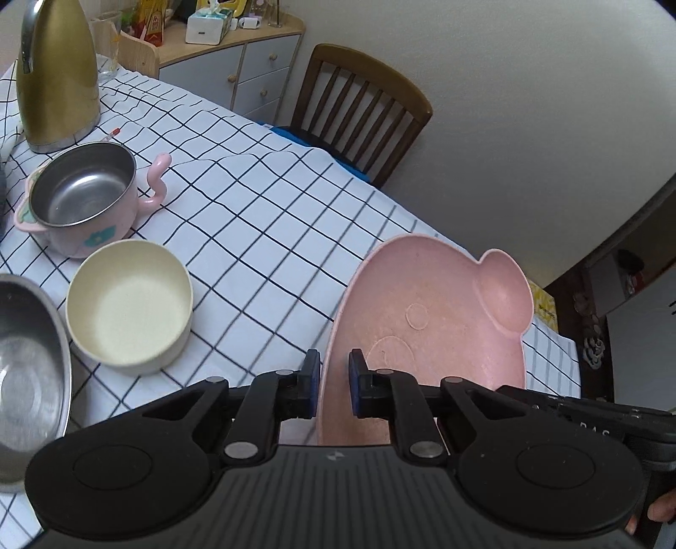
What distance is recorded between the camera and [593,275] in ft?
6.98

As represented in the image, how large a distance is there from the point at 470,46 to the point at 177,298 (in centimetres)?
94.0

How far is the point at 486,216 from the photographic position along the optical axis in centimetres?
102.1

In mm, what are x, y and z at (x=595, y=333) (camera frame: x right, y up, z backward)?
(1912, -380, -1715)

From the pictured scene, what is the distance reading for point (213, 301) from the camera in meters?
0.29

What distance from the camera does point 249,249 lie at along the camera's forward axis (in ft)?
1.08

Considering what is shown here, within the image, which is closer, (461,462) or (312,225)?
(461,462)

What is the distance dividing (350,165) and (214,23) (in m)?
0.63

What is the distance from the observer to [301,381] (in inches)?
4.01

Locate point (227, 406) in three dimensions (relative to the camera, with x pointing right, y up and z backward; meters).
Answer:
(-0.033, -0.038, -0.087)

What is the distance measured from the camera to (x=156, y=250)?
0.771 feet

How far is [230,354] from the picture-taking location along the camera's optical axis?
26.8 cm

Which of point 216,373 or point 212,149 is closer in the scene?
point 216,373

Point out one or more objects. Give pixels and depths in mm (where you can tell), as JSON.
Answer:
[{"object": "steel bowl", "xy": [30, 372]}, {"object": "gold kettle", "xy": [57, 72]}, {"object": "wooden chair", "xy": [359, 106], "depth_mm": 922}, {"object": "grey cabinet", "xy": [249, 68], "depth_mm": 719}, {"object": "pink steel-lined pot", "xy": [83, 194], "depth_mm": 252}, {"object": "pink bear-shaped plate", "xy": [427, 325], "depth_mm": 206}]

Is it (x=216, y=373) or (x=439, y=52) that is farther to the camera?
(x=439, y=52)

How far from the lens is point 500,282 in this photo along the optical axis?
226 millimetres

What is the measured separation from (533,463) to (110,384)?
0.29 m

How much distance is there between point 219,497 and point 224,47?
0.84 m
